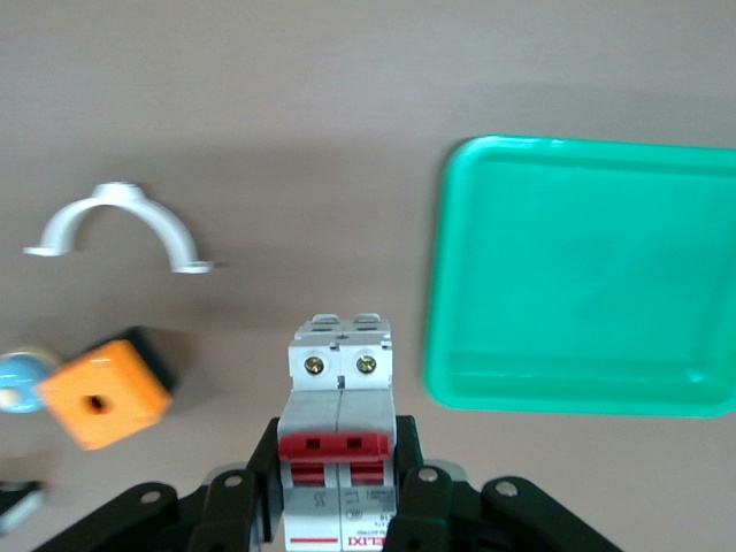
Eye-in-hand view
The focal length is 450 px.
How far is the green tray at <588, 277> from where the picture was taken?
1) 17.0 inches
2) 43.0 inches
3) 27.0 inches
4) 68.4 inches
1
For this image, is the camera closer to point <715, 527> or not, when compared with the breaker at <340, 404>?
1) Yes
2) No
2
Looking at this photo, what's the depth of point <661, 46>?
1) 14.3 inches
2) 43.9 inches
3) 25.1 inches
1
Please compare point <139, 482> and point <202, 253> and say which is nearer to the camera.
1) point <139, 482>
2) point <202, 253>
2
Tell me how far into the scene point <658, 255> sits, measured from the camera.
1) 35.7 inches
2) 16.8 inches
2
